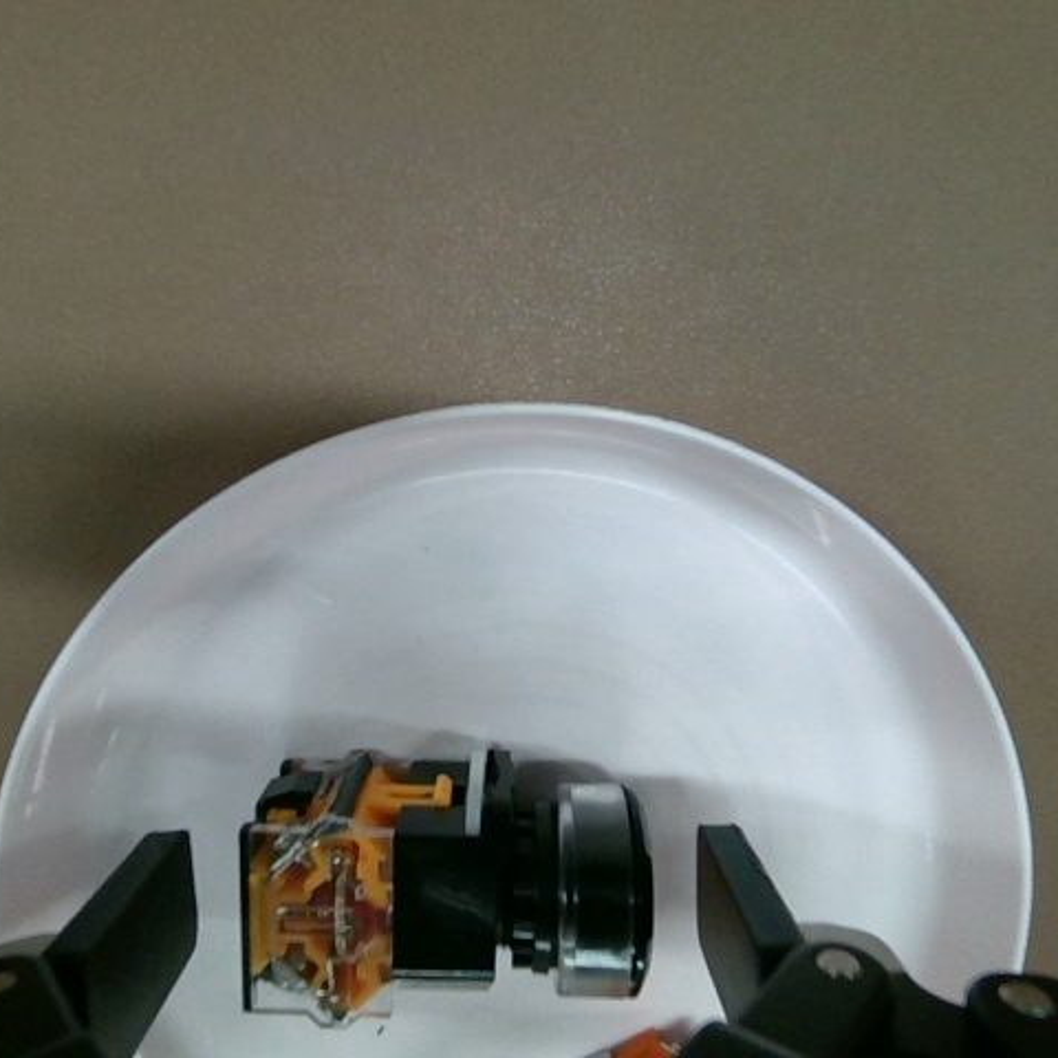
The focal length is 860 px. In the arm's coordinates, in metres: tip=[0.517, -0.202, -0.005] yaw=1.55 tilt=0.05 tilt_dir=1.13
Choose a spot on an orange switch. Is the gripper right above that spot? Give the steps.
Orange switch: pixel (444, 887)
Going straight down, the gripper lands at: (444, 842)
Gap right in the picture ≈ 0.000 m
Gap up in the picture ≈ 0.005 m, ignoring height (the point only appears below the landing spot because of the viewpoint)
Picture right, in the arm's axes = (cos(yaw), sin(yaw)) = (cos(1.55), sin(1.55)) = (0.021, 1.000)
Picture up, in the arm's axes = (-sin(yaw), cos(yaw)) = (-1.000, 0.021)
Move = gap right × picture right + gap up × picture up = 0.000 × (0.021, 1.000) + 0.005 × (-1.000, 0.021) = (-0.005, 0.000) m
Target = tip + move = (0.517, -0.202) + (-0.005, 0.000) = (0.512, -0.202) m
Distance to move = √((-0.005)² + 0.000²) = 0.005 m
Lined up (within 0.02 m)? 0.005 < 0.02, so yes
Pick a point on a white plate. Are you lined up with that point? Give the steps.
White plate: pixel (519, 571)
Going straight down, the gripper lands at: (444, 842)
Gap right in the picture ≈ 0.015 m
Gap up in the picture ≈ 0.053 m
Picture right, in the arm's axes = (cos(yaw), sin(yaw)) = (cos(1.55), sin(1.55)) = (0.021, 1.000)
Picture up, in the arm's axes = (-sin(yaw), cos(yaw)) = (-1.000, 0.021)
Move = gap right × picture right + gap up × picture up = 0.015 × (0.021, 1.000) + 0.053 × (-1.000, 0.021) = (-0.053, 0.016) m
Target = tip + move = (0.517, -0.202) + (-0.053, 0.016) = (0.464, -0.186) m
Distance to move = √((-0.053)² + 0.016²) = 0.055 m
Lined up (within 0.02 m)? 0.055 ≥ 0.02, so no
